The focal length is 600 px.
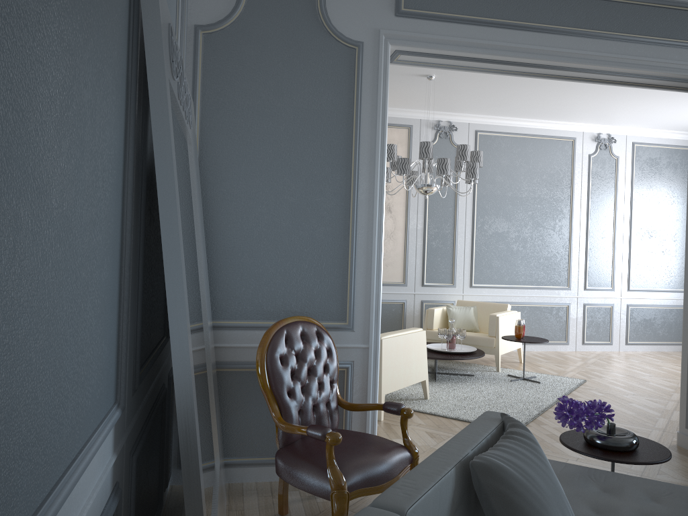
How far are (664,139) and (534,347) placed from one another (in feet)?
10.1

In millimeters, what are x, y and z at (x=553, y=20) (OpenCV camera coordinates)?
(1118, -1209, 3172)

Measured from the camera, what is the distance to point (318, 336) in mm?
2781

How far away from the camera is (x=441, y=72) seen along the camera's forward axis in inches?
209

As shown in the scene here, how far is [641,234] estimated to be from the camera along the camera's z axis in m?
7.38

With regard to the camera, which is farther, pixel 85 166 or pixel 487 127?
pixel 487 127

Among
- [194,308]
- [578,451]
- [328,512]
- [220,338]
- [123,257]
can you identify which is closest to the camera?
[123,257]

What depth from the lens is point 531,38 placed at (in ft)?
10.3

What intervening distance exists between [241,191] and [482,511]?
185 centimetres

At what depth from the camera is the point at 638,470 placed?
10.6 feet

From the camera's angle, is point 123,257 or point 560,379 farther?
point 560,379

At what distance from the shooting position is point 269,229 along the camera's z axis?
2.90 meters

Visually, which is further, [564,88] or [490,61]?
[564,88]

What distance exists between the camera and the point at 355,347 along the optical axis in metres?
2.97

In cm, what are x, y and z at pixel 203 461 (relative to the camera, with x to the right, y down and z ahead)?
(-42, 63, 176)

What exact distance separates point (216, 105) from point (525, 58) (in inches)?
64.5

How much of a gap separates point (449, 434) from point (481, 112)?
163 inches

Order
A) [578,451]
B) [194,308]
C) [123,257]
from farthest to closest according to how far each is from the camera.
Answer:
[578,451] → [194,308] → [123,257]

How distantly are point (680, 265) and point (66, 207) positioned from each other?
26.5 feet

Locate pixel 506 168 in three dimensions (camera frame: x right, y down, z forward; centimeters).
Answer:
(192, -94, 703)

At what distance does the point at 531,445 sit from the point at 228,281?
1.71 m

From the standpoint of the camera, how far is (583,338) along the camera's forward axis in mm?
7226

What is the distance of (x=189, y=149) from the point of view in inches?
97.0
